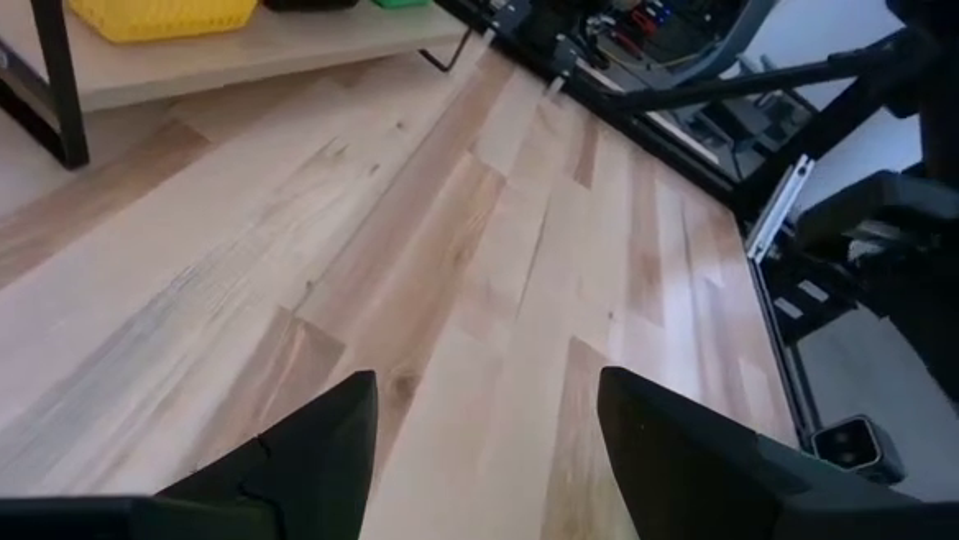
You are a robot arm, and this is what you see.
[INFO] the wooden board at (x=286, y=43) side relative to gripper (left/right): Left.
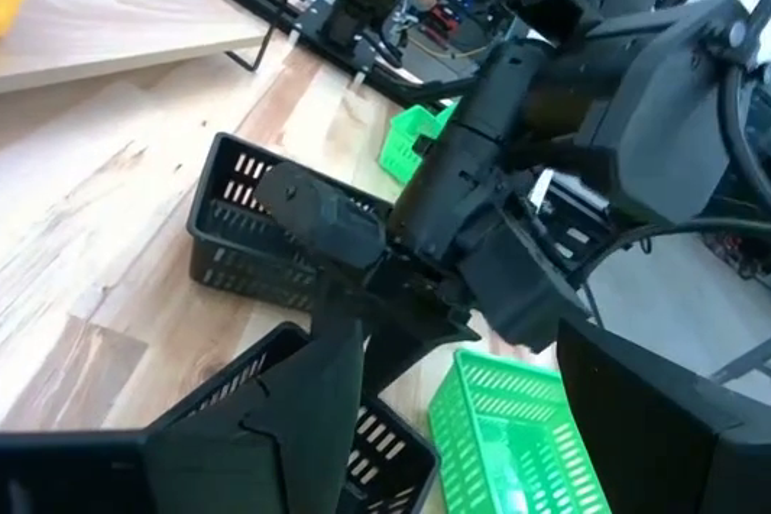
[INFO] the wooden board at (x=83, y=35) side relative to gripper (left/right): Left.
